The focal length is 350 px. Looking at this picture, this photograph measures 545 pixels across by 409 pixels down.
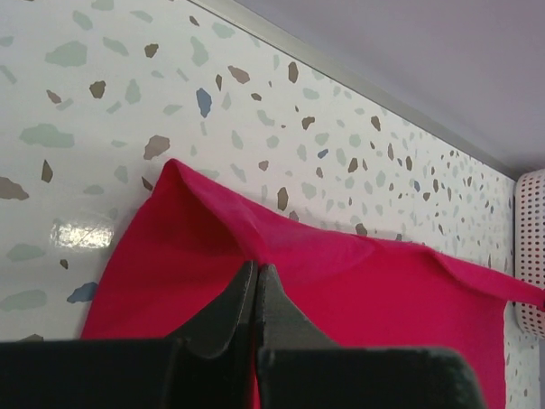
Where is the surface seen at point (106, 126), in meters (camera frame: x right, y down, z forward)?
(-0.105, -0.049, 0.224)

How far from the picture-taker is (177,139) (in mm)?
253

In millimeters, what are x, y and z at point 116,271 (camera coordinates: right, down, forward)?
(-95, 41, 215)

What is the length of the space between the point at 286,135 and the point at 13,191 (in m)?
0.205

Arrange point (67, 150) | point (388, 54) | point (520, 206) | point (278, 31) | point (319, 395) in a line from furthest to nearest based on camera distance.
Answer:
point (520, 206), point (388, 54), point (278, 31), point (67, 150), point (319, 395)

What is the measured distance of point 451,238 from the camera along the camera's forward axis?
19.65 inches

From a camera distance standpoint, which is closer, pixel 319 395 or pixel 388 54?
pixel 319 395

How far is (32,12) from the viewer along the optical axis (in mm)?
204

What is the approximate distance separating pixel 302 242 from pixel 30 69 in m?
0.211

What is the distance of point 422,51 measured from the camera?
35.9 cm

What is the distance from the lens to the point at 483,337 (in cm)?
51.5

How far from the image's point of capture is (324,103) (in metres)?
0.351

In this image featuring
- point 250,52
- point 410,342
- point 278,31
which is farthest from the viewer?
point 410,342

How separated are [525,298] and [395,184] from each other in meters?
0.325

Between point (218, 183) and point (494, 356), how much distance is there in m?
0.534

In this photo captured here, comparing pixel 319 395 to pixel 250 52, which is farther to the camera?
pixel 250 52

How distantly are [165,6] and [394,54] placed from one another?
0.236m

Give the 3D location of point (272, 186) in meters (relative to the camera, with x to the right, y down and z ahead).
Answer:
(0.000, -0.015, 0.303)

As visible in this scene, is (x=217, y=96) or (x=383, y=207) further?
(x=383, y=207)

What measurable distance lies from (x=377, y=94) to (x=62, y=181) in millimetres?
344

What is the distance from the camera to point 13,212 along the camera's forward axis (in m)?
0.191

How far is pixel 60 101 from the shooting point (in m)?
0.209

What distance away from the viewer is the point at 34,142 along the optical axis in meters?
0.200
